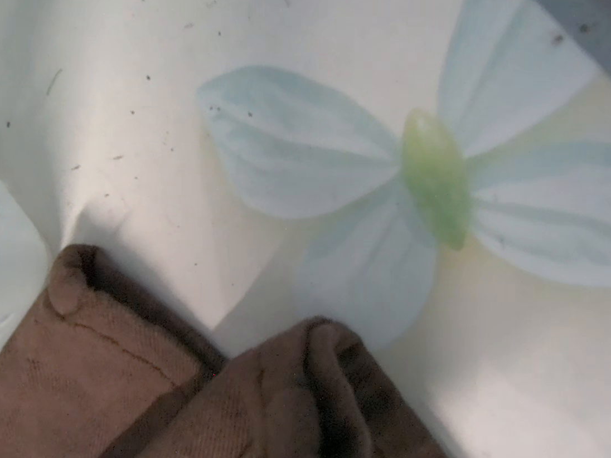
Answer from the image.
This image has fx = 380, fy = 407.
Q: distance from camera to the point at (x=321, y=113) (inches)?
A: 4.0
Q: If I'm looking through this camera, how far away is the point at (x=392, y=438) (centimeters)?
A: 9.6
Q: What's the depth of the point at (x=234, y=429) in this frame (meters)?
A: 0.102
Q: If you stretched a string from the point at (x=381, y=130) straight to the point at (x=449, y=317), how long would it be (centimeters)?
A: 4.7
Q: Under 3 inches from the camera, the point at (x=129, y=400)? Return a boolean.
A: False
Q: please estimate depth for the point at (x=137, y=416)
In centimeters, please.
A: 11.4
